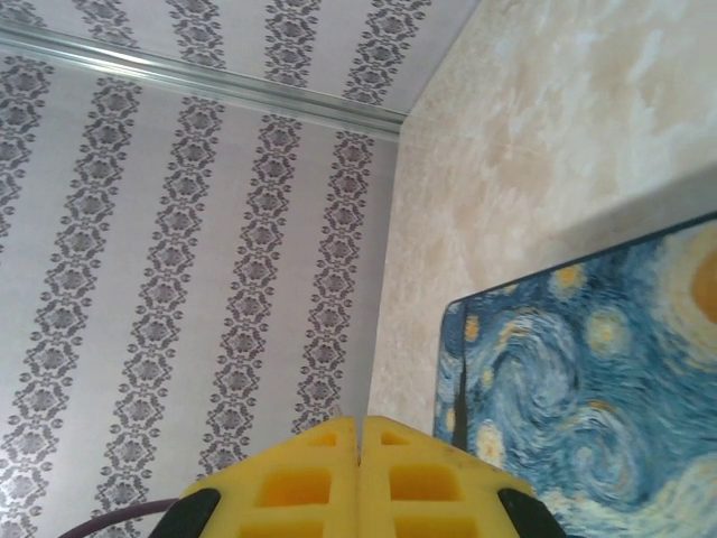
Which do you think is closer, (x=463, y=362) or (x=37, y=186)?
(x=463, y=362)

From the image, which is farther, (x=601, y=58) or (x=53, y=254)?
(x=53, y=254)

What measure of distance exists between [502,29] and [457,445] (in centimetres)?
37.9

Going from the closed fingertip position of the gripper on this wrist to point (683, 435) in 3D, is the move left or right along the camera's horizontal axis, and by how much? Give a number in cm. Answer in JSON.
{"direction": "right", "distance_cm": 7.2}

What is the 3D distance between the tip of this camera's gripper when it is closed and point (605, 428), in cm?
7.2

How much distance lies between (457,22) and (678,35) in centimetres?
40.4

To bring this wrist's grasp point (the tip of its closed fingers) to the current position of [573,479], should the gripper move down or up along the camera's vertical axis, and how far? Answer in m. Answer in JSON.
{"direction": "down", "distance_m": 0.025}

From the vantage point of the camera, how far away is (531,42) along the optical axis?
0.350 metres

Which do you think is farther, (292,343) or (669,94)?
(292,343)

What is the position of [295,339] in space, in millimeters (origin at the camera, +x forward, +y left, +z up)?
(725, 104, -107)

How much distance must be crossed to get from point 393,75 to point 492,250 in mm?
447

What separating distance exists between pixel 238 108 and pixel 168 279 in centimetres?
31.8

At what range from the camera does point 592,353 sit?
12.9 centimetres

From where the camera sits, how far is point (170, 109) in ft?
2.422

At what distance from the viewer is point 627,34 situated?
0.243 m

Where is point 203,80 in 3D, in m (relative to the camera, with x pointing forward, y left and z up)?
(0.740, 0.263, 0.327)

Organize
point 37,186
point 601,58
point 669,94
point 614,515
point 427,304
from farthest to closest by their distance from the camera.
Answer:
1. point 37,186
2. point 427,304
3. point 601,58
4. point 669,94
5. point 614,515

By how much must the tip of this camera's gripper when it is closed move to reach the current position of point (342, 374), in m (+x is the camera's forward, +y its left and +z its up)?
(0.638, 0.028, -0.132)

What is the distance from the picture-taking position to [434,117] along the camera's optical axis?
1.891 feet

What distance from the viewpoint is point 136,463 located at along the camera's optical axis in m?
0.649

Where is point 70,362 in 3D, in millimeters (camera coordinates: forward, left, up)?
(650, 430, -132)

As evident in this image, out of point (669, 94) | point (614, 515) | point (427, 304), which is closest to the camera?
point (614, 515)

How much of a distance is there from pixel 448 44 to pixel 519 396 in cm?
56.0

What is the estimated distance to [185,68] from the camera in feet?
2.388

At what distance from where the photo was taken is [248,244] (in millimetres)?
733

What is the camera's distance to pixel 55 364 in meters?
0.645

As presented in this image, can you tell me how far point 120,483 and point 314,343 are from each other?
0.349 metres
